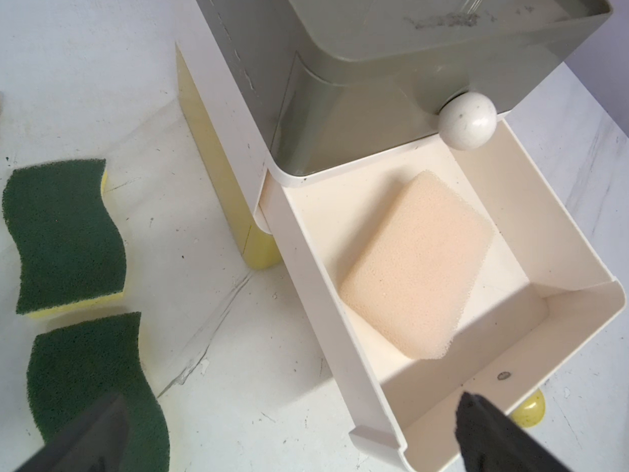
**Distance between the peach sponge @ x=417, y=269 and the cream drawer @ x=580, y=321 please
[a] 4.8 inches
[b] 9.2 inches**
[a] 4.8 inches

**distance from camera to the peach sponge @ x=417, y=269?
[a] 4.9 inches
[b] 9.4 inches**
[b] 9.4 inches

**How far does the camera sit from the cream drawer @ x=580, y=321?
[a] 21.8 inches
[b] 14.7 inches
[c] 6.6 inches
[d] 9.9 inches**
[d] 9.9 inches

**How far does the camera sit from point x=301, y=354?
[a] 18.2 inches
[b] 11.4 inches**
[b] 11.4 inches

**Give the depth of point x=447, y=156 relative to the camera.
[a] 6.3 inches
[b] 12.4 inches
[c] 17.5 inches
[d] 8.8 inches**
[b] 12.4 inches

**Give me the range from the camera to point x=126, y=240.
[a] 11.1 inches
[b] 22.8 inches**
[a] 11.1 inches

